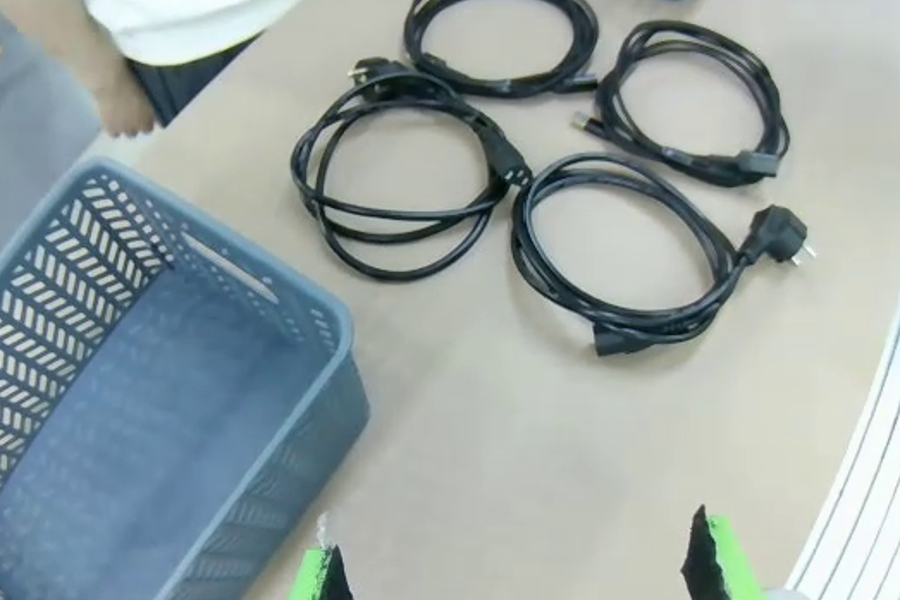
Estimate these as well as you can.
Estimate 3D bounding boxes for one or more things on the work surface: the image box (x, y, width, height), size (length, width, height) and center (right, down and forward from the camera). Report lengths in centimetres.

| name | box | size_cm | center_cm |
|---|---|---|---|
| coiled black power cable | [511, 153, 300, 203] | [18.6, 16.2, 3.4] | [13.6, -5.2, 42.2] |
| coiled black power cable | [575, 21, 215, 166] | [19.3, 15.7, 3.5] | [21.5, -17.6, 47.4] |
| coiled black power cable | [291, 58, 239, 224] | [17.7, 14.8, 3.7] | [-4.1, -10.9, 45.4] |

